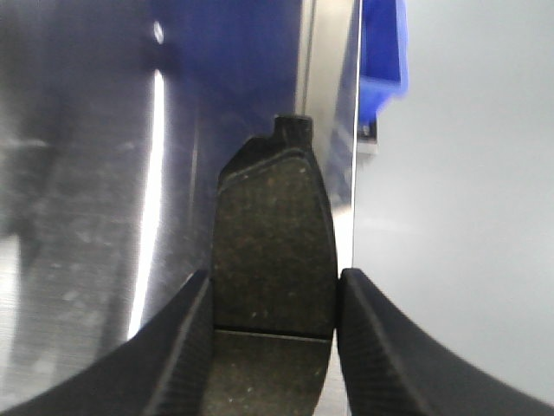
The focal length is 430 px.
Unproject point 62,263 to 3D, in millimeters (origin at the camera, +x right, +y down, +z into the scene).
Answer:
(-168, 54, 336)

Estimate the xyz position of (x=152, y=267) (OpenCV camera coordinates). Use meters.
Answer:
(-0.098, 0.057, 0.335)

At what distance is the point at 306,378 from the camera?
128 millimetres

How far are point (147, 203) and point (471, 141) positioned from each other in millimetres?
1155

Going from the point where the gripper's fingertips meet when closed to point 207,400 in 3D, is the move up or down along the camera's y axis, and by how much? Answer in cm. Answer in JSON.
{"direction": "down", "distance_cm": 3.1}

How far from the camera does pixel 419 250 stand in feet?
3.753

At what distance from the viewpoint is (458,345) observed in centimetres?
110.5

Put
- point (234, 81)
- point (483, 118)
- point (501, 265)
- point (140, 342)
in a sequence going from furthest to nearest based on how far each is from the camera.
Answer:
1. point (483, 118)
2. point (501, 265)
3. point (234, 81)
4. point (140, 342)

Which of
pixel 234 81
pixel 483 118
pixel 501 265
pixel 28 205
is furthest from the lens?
pixel 483 118

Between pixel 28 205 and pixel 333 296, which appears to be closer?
pixel 333 296

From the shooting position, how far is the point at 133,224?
13.71 inches

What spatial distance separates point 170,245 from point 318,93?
0.191 metres

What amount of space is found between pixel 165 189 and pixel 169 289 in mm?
84

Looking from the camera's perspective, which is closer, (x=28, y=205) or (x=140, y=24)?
(x=28, y=205)

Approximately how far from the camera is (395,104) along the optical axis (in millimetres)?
1319

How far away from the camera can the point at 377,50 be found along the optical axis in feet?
3.832

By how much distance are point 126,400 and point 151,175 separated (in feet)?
1.049

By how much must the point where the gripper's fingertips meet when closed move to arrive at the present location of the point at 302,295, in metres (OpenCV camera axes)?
(0.007, -0.001, 0.002)

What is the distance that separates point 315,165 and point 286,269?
3.0 cm

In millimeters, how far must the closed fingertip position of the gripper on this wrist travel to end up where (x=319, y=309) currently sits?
13

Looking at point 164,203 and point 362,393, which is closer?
point 362,393

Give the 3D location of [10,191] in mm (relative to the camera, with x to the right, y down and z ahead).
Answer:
(-223, -2, 358)

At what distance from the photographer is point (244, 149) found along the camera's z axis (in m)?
0.121

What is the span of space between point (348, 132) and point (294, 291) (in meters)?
0.278

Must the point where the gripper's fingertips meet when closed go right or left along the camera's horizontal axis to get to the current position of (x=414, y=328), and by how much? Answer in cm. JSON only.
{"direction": "right", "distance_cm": 2.7}

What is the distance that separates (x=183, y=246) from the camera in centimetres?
34.2

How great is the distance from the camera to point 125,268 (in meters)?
0.335
